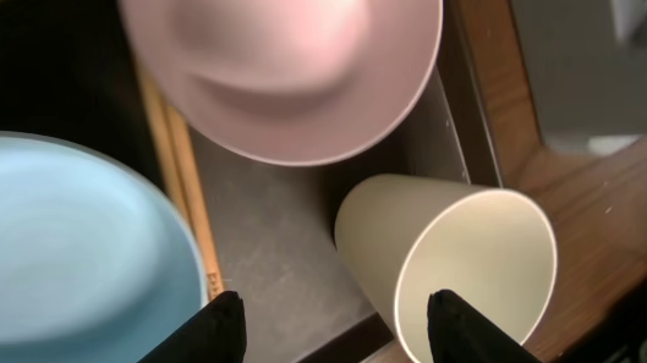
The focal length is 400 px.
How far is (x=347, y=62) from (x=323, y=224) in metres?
0.085

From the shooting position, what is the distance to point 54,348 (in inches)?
6.87

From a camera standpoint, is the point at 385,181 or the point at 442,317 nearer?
the point at 442,317

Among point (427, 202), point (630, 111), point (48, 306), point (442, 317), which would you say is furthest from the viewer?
point (630, 111)

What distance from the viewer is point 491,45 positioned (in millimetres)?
231

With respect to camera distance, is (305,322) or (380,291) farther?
(305,322)

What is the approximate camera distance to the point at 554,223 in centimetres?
28.1

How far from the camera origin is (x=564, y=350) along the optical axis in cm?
31.4

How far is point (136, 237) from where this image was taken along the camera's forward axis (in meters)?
0.181

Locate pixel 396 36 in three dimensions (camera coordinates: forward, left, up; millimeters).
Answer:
(177, -33, 66)

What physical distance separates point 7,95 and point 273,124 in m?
0.104

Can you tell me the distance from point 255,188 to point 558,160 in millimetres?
210

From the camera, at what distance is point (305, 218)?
209 millimetres

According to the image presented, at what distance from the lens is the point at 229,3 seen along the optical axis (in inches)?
6.91

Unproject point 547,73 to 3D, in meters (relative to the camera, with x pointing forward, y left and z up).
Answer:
(0.232, -0.134, 0.065)

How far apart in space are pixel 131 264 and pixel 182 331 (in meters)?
0.127

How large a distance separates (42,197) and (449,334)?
166mm

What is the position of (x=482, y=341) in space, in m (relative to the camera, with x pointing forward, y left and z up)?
(0.067, -0.027, -0.027)

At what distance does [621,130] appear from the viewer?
20.9cm

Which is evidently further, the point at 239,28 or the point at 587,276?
the point at 587,276

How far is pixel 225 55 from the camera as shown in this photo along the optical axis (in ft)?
0.588

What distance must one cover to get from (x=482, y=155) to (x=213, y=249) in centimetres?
15.9

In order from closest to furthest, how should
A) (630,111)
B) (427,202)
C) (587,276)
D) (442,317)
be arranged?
(442,317)
(427,202)
(630,111)
(587,276)
